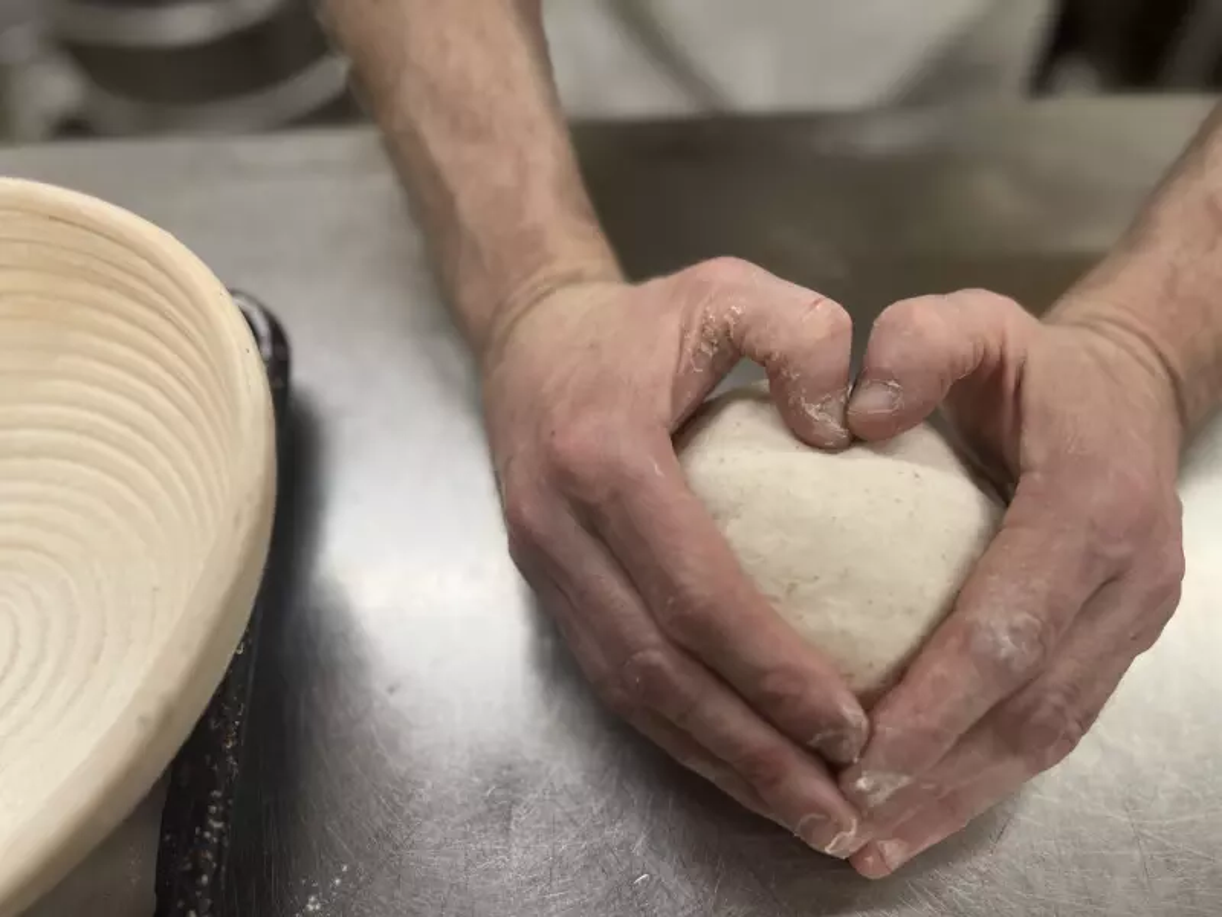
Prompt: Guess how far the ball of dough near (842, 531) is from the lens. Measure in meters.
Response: It's roughly 0.542 m from the lens.

